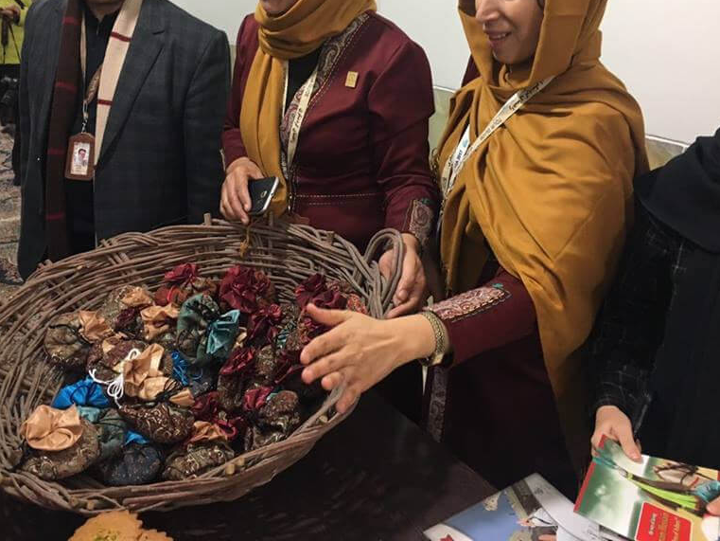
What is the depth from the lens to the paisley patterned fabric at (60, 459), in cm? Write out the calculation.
Edge pixels: (23, 468), (99, 427)
True span across the view ≈ 10.0 cm
Span in pixels = √((99 − 23)² + (468 − 427)²) = 86 px
Focal length ≈ 680 px
Distance from the camera = focal length × true span ÷ span in pixels = 680 × 10.0 ÷ 86 = 79.1 cm
